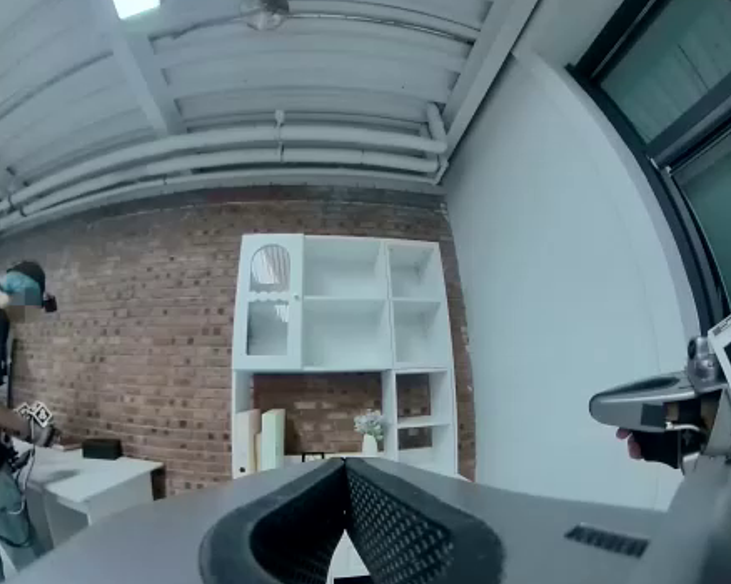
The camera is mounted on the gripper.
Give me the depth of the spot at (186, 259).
54.1 inches
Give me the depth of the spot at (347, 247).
52.1 inches
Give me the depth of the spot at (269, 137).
50.6 inches
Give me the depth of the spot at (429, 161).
62.3 inches
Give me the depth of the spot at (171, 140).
45.1 inches
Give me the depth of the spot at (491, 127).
52.6 inches
